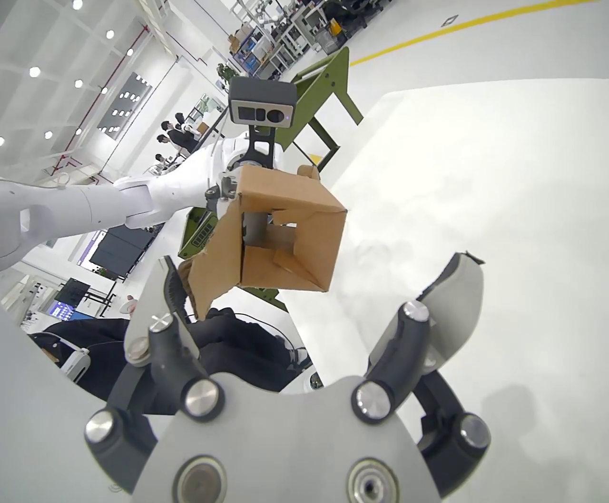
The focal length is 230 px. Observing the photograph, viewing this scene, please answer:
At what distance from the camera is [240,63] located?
4.858 m

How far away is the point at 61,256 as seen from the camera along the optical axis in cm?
474.3

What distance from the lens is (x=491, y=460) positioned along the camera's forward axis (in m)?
0.183

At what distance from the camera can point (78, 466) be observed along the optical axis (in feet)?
0.591

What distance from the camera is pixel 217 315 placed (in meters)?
0.924

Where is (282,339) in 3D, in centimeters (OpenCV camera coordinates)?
(-5.7, 53.1, 124.0)

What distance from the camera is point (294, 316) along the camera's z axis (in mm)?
480

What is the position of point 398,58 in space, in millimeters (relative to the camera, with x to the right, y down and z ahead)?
(1111, -1913, 2210)

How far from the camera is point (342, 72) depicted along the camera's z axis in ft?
1.922

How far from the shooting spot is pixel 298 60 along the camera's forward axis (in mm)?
4617

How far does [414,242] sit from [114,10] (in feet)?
22.679

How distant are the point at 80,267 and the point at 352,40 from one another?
7033 millimetres

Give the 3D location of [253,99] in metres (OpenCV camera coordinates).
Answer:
(-0.032, -0.117, 0.182)

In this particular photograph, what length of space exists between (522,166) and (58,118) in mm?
7657

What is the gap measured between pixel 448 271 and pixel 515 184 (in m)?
0.327

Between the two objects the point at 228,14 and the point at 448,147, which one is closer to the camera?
the point at 448,147

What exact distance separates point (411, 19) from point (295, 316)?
3.746 meters

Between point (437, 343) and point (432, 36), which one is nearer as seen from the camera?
point (437, 343)

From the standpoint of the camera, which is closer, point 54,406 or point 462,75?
point 54,406

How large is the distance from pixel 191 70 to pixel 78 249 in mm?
5063

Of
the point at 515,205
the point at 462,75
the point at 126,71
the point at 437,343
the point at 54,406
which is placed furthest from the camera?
the point at 126,71

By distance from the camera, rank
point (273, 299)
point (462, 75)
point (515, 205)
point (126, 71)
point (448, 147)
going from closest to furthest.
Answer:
1. point (515, 205)
2. point (448, 147)
3. point (273, 299)
4. point (462, 75)
5. point (126, 71)

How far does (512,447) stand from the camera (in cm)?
17.7
